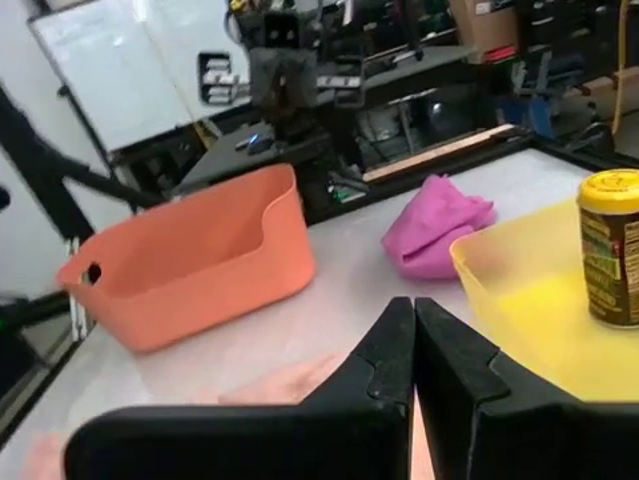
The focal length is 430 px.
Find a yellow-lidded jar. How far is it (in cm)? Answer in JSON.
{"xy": [621, 192], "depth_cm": 27.4}
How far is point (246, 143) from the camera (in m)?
1.187
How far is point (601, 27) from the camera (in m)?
2.105
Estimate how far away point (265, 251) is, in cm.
46.7
